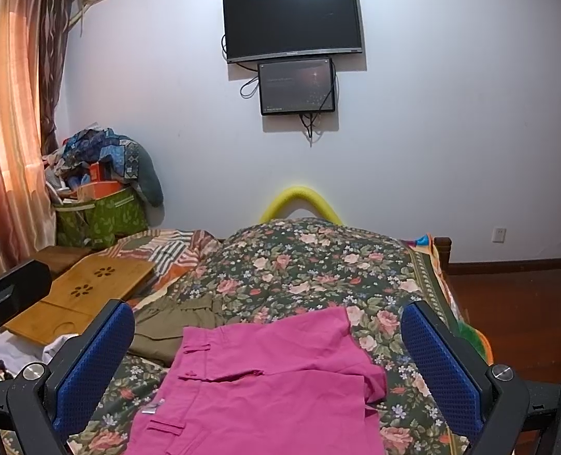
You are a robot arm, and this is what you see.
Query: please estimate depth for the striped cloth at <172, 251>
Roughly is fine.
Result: It's about 123 centimetres away.
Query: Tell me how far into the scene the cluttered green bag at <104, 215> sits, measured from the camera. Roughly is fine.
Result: Somewhere near 160 centimetres.
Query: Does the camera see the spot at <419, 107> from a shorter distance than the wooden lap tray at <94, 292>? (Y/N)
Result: N
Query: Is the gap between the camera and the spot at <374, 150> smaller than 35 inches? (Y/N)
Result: N
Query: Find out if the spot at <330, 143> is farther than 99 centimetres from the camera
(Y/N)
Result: Y
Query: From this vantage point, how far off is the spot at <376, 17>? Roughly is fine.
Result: I'd estimate 137 centimetres.
